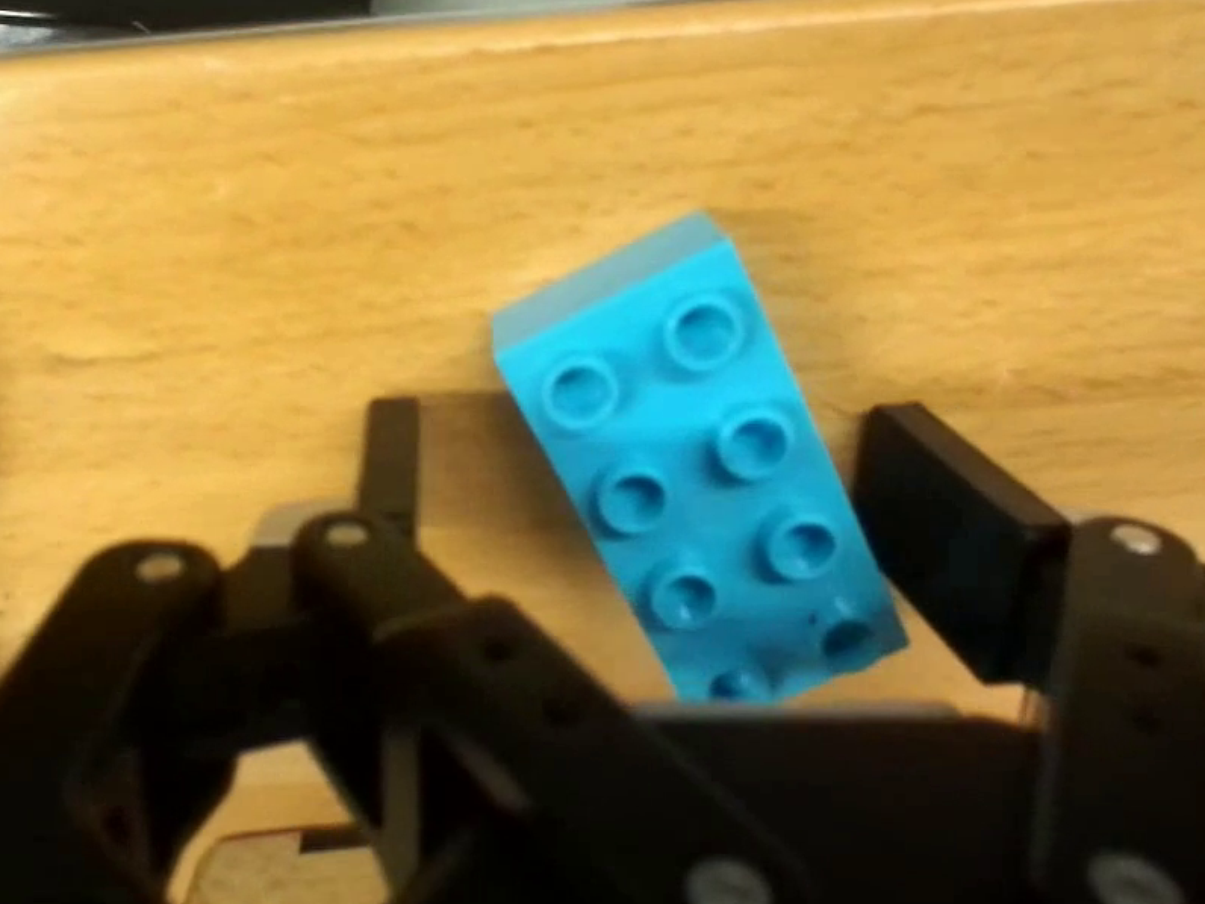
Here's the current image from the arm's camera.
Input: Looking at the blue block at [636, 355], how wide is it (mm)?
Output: 33 millimeters
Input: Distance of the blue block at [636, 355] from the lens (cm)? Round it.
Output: 14 centimeters
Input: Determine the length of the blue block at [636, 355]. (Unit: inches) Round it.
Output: 3 inches
